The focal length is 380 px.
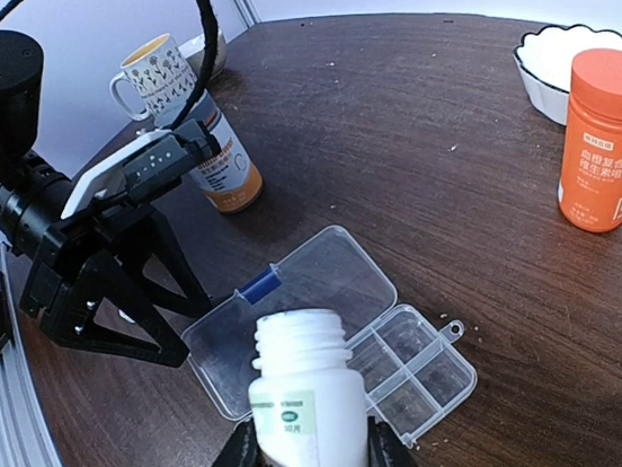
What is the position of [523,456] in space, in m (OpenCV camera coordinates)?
(0.106, 0.111, 0.148)

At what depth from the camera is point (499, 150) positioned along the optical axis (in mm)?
280

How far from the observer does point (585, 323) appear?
0.176m

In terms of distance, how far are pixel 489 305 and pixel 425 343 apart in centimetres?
4.5

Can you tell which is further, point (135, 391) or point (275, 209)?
point (275, 209)

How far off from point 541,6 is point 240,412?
57.7 centimetres

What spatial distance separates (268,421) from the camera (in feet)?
0.254

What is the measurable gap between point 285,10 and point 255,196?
57.5 centimetres

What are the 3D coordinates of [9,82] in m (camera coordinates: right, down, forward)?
(-0.153, -0.076, 0.141)

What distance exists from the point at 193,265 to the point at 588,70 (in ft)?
1.058

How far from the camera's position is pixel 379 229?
276 millimetres

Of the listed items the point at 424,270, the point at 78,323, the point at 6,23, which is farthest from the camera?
the point at 6,23

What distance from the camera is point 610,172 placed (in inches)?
6.50

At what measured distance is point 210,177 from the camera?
1.024ft

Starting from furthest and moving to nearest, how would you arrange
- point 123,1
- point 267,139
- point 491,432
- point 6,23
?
1. point 123,1
2. point 6,23
3. point 267,139
4. point 491,432

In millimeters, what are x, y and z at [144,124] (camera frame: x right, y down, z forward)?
(-288, -188, 603)

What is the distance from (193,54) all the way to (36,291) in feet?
1.603

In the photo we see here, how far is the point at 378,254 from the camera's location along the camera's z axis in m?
0.262

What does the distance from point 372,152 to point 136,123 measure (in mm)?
491

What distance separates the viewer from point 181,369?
25.8 cm

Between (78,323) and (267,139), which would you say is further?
(267,139)

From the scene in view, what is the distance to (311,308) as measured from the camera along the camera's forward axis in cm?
25.3

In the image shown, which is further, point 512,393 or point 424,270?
point 424,270
